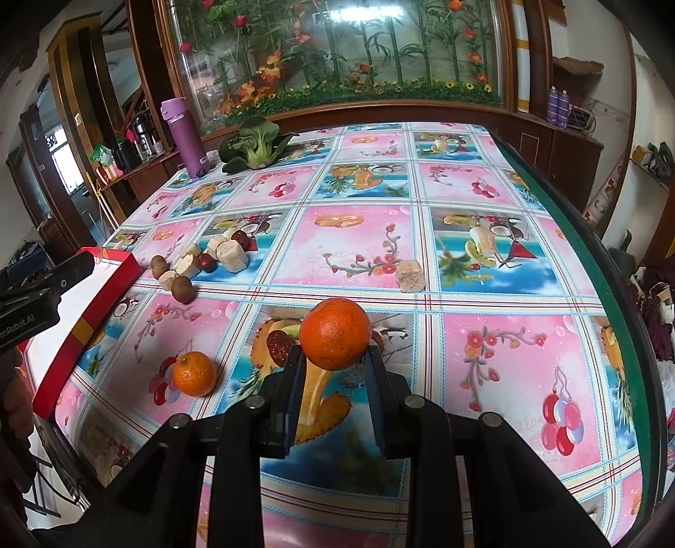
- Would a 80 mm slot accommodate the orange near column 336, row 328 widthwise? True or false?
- true
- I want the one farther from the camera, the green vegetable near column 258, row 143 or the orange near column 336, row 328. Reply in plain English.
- The green vegetable lies farther out.
